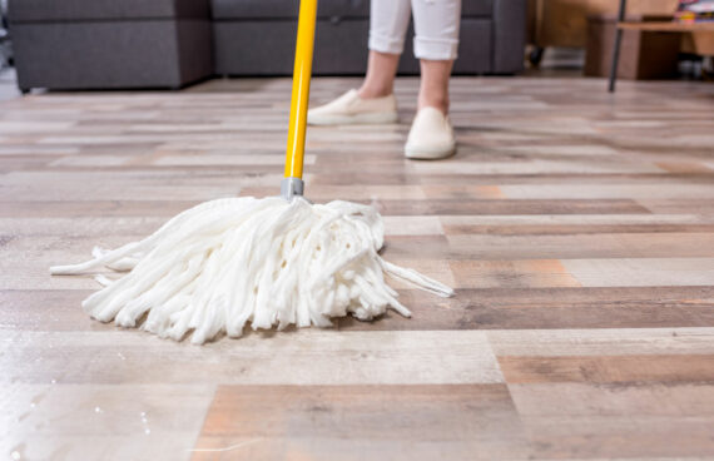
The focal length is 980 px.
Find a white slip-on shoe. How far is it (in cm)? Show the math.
Position in the image: (355, 110)
Endpoints: (307, 114), (396, 107)
Apparent span = sqrt((396 - 307)**2 + (114 - 107)**2) = 89 px
Physical span ~ 22.3 cm
Depth = focal length * physical span / apparent span = 980 * 22.3 / 89 = 245.6 cm
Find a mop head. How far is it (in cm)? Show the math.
Position in the image: (249, 268)
Endpoints: (54, 272), (452, 291)
Apparent span = sqrt((452 - 54)**2 + (291 - 272)**2) = 398 px
Physical span ~ 58.5 cm
Depth = focal length * physical span / apparent span = 980 * 58.5 / 398 = 144.0 cm
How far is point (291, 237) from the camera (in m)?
1.468
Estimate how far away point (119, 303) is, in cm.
143.6
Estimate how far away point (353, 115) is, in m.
2.450
